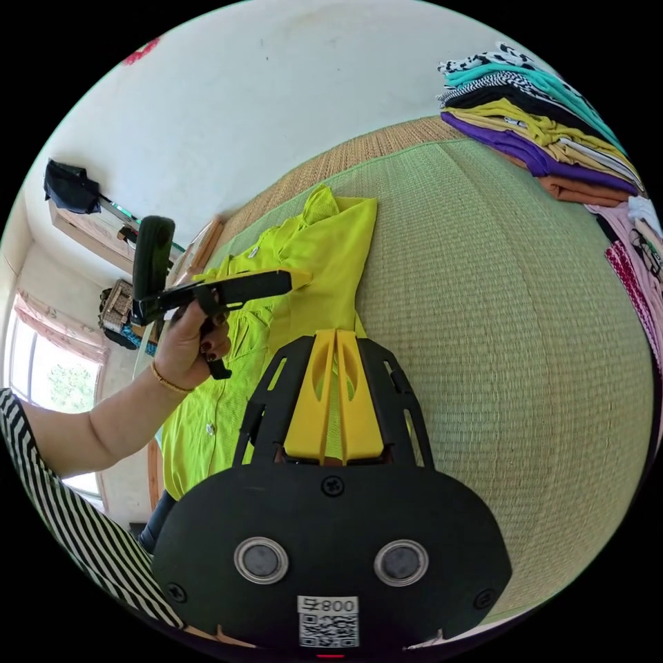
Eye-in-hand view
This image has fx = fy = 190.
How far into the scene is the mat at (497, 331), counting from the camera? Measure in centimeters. 12.9 cm.
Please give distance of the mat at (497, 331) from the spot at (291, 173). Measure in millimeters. 793 mm.
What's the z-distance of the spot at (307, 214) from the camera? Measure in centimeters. 28.9 cm.
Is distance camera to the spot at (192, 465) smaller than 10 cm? No.
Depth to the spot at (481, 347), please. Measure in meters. 0.134 m.
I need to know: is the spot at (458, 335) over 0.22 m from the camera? No.
